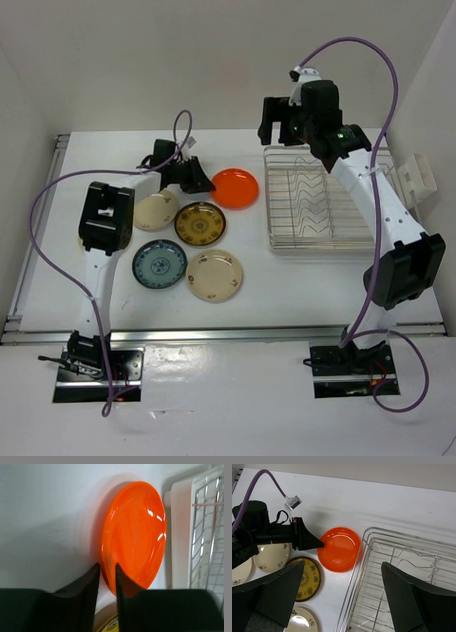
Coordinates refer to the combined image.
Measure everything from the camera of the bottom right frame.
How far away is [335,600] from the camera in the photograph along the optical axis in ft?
1.427

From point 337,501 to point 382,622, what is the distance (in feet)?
1.387

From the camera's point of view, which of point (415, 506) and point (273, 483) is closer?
point (415, 506)

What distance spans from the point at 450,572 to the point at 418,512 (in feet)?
0.660

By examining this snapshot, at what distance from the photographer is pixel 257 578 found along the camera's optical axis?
507mm

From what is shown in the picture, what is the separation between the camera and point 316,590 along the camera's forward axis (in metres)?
0.444

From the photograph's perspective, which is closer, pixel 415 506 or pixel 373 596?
pixel 373 596

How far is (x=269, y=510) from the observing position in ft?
1.838

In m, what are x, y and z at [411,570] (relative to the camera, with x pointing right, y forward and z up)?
(0.187, 0.395, -0.067)

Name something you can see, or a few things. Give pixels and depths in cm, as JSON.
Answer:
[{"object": "rack", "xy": [400, 551], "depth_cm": 42.0}]

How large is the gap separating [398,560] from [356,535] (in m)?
0.151

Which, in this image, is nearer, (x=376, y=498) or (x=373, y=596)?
(x=373, y=596)

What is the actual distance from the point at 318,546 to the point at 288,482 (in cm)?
33.1

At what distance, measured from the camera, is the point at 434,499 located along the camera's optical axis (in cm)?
44.0

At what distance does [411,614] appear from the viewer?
80 millimetres

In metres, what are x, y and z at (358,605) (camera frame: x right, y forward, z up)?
(0.032, 0.399, -0.171)

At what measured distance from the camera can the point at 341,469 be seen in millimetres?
480

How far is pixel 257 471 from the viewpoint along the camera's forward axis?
0.616 meters
